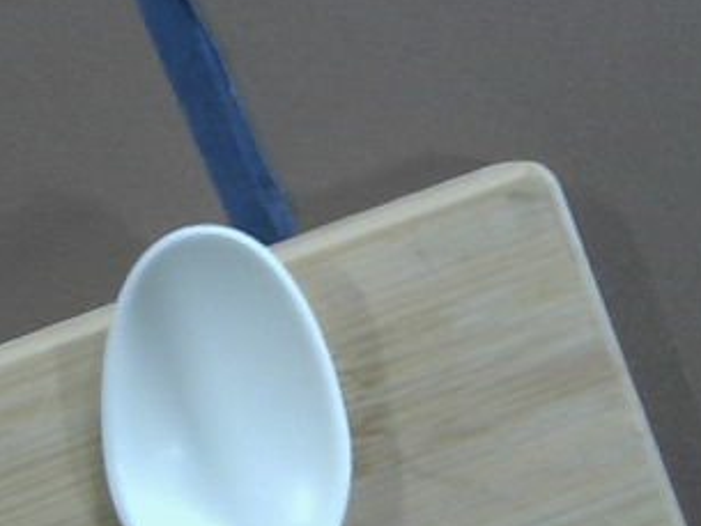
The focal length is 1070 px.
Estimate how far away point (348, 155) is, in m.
0.173
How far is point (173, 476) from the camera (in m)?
0.145
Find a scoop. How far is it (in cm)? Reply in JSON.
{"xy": [226, 444], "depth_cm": 14.6}
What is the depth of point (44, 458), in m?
0.153
